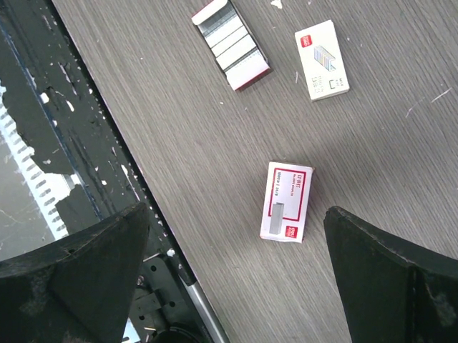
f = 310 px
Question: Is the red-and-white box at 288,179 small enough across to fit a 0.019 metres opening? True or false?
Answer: false

